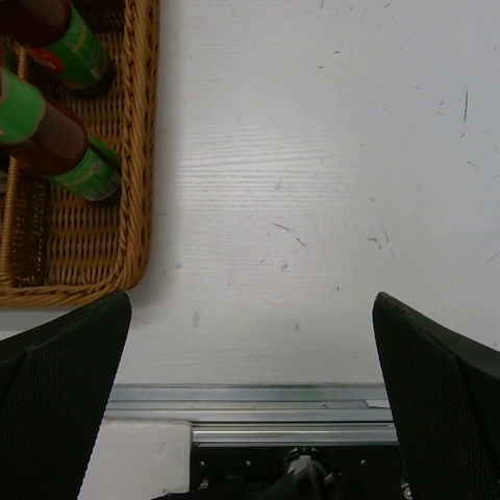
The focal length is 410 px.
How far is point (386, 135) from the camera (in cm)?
38.3
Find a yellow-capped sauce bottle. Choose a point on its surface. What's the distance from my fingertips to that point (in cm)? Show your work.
Where the fingertips would meet: at (249, 301), depth ≈ 14.9 cm
Yellow-capped sauce bottle: at (33, 127), depth ≈ 24.9 cm
Forward = object depth - fingertip depth = 24.9 - 14.9 = 10.0 cm
Right of the fingertips ≈ -13.8 cm
Down from the fingertips ≈ -9.6 cm
Straight-line distance = √(forward² + right² + down²) = √(10.0² + (-13.8)² + (-9.6)²) = 19.6 cm
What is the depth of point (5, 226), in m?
0.32
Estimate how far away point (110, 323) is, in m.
0.13
